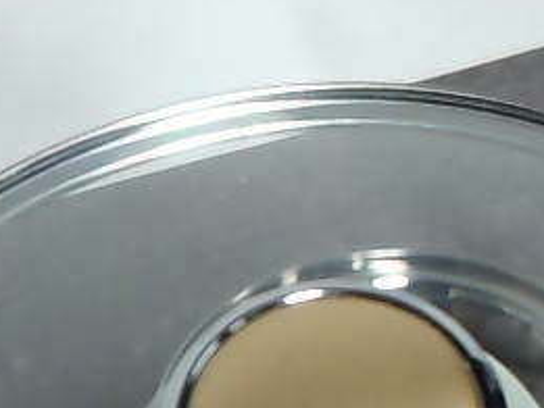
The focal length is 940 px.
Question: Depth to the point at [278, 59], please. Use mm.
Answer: 865 mm

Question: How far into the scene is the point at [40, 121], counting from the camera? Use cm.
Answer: 81.3 cm

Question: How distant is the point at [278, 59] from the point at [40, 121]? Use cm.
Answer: 21.4 cm

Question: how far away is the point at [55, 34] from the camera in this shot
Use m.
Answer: 0.772 m

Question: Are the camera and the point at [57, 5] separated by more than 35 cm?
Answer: Yes

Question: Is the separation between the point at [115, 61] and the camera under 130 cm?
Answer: Yes

